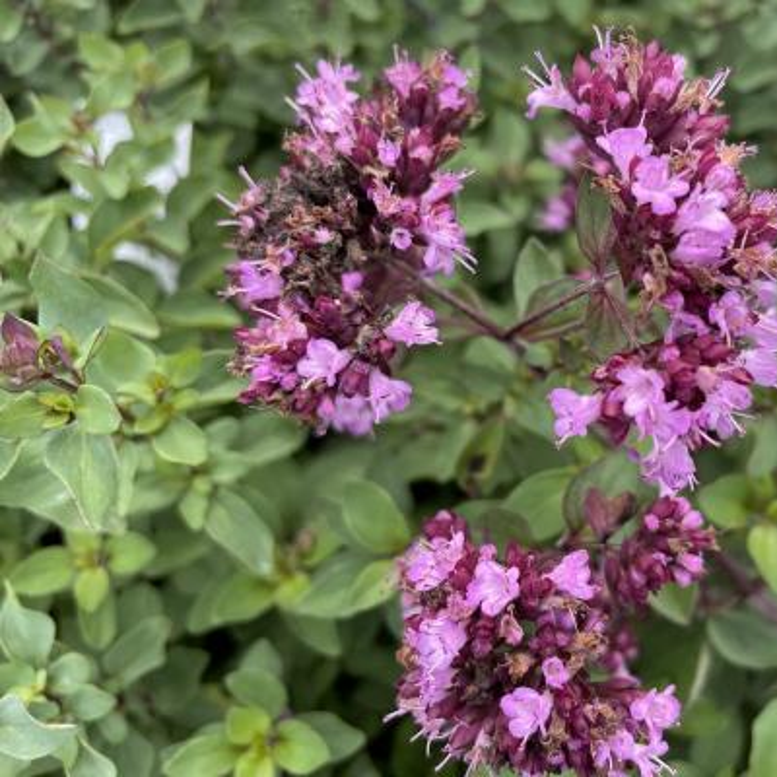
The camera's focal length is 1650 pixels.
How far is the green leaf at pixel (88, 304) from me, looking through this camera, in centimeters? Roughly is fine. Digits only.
30
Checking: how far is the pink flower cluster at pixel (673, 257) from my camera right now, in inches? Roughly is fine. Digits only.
11
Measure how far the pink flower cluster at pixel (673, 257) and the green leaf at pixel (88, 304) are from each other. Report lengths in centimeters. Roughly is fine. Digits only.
11
